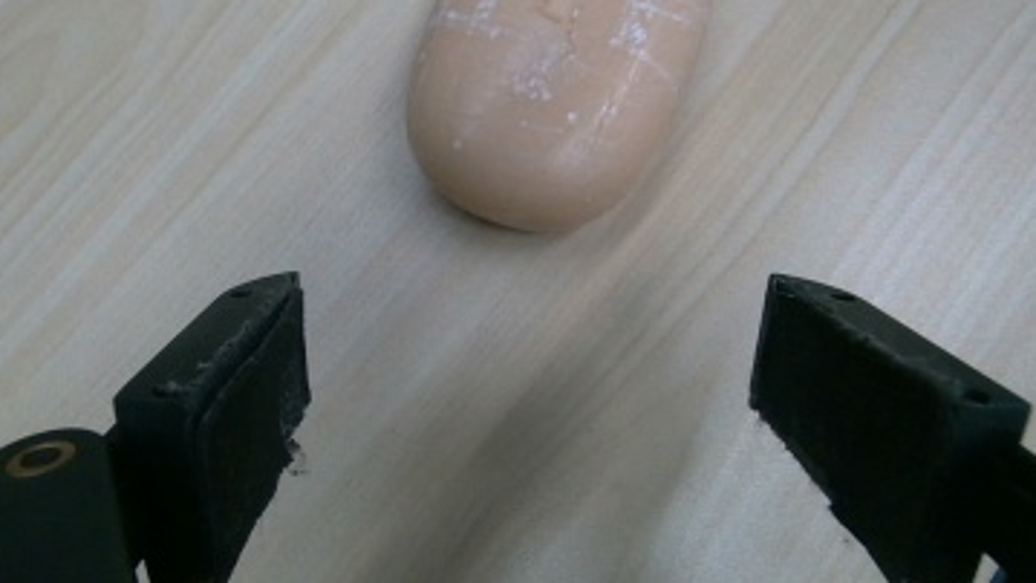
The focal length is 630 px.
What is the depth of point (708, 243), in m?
0.145
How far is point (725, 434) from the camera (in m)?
0.137
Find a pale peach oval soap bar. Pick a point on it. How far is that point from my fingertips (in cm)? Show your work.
Where the fingertips would meet: at (529, 313), depth ≈ 11.4 cm
Pale peach oval soap bar: at (572, 10), depth ≈ 12.8 cm
Forward = object depth - fingertip depth = 12.8 - 11.4 = 1.4 cm
Right of the fingertips ≈ 1.0 cm
Down from the fingertips ≈ -6.1 cm
Total distance = √(forward² + right² + down²) = √(1.4² + 1.0² + (-6.1)²) = 6.3 cm
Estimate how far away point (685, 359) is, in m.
0.141
